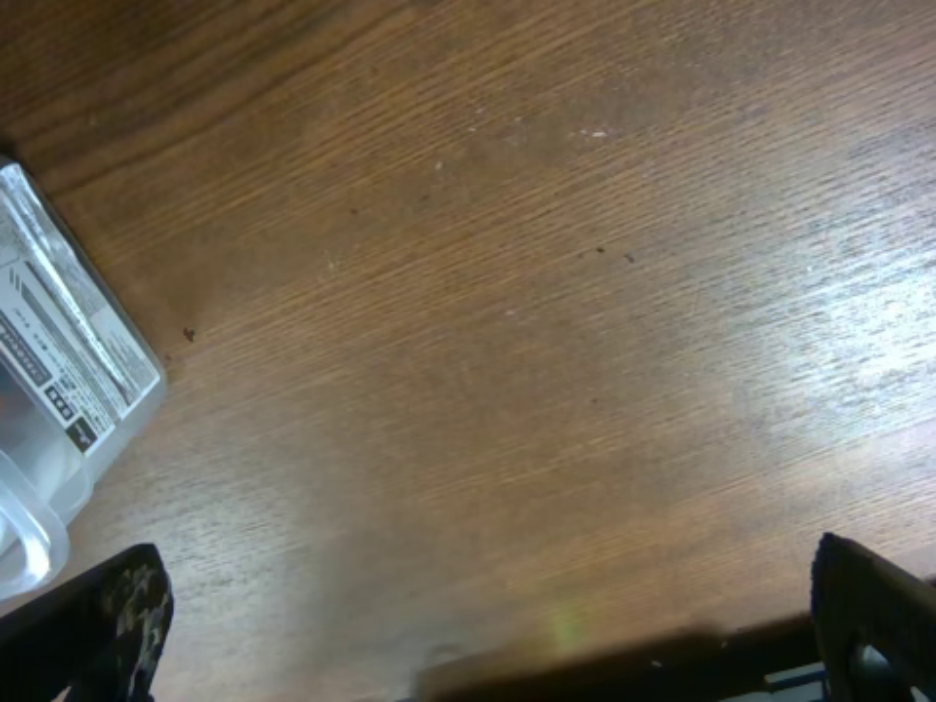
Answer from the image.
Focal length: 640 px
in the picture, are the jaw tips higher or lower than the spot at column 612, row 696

higher

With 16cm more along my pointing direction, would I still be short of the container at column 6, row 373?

no

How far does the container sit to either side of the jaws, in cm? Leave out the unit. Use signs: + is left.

13.8

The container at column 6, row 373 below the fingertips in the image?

no

